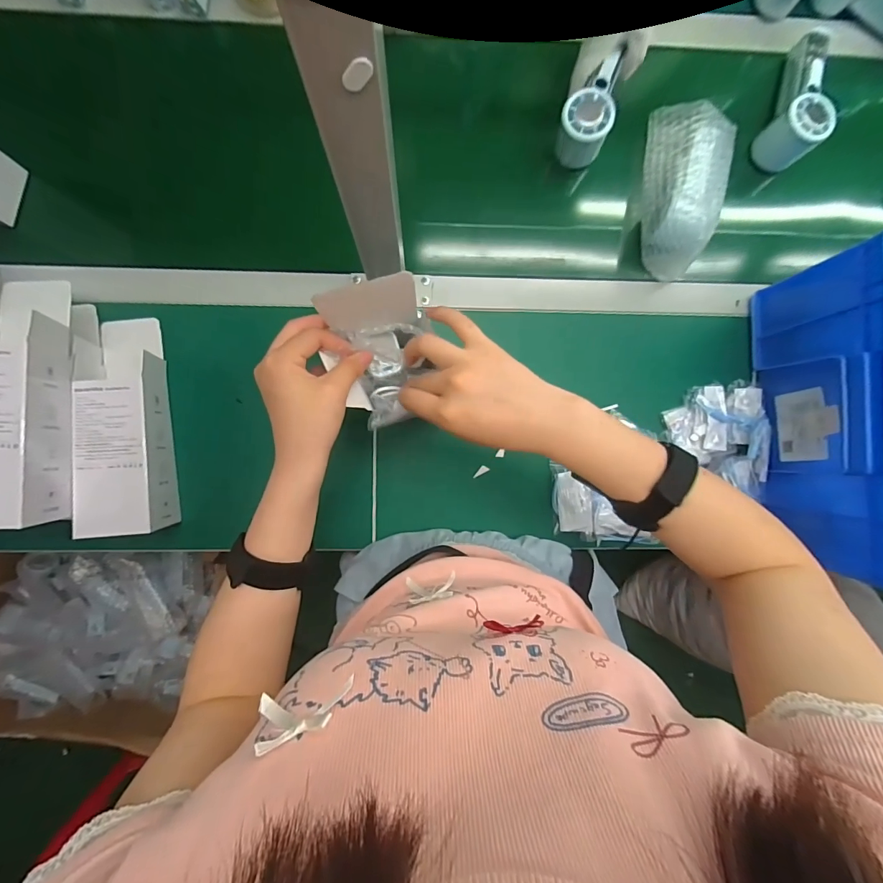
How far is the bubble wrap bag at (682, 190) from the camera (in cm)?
47.9
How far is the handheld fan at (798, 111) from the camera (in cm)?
50.1
